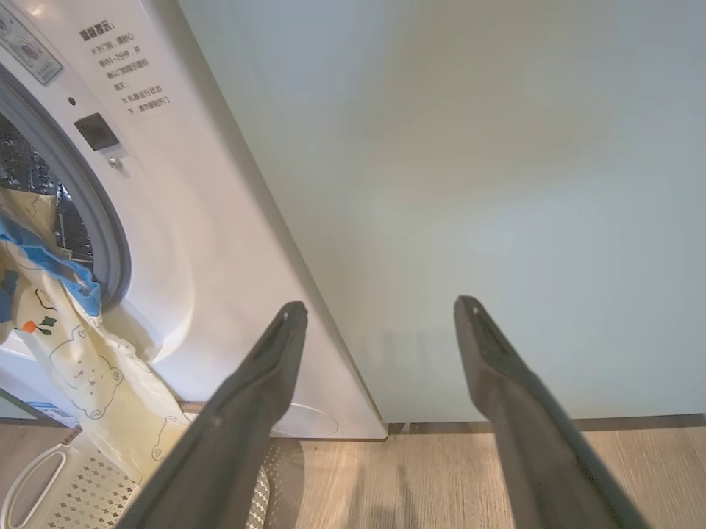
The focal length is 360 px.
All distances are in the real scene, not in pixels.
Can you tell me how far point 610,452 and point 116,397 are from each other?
63.2 cm

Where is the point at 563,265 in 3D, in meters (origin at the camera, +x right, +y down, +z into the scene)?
(0.153, 0.001, 0.246)

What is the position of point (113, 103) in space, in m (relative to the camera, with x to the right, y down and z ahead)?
(-0.141, -0.095, 0.218)

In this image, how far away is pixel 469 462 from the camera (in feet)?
1.521

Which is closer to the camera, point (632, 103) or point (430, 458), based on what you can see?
point (632, 103)

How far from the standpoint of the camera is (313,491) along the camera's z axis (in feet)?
1.646

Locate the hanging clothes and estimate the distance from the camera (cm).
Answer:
(82, 366), 42.1 cm

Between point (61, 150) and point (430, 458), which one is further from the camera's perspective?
point (430, 458)

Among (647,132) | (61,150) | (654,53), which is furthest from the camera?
(61,150)

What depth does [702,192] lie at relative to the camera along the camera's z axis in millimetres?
193

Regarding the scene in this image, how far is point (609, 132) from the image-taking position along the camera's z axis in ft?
0.596

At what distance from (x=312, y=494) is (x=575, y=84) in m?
0.556

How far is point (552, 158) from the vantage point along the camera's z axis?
196 mm

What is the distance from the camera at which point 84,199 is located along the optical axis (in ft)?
0.977

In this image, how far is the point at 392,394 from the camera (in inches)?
15.77

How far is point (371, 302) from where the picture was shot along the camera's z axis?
0.303 m

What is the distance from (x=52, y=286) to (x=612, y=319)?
0.528m
